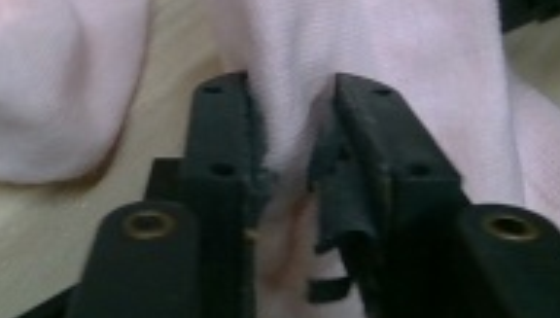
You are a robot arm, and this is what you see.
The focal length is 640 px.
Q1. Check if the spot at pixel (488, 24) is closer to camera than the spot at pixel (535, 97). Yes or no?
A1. yes

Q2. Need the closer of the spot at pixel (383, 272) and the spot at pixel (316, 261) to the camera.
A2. spot at pixel (383, 272)

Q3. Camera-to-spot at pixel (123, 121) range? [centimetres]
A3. 13

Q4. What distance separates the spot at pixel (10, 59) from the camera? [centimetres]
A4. 11

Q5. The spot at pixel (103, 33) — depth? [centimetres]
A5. 13

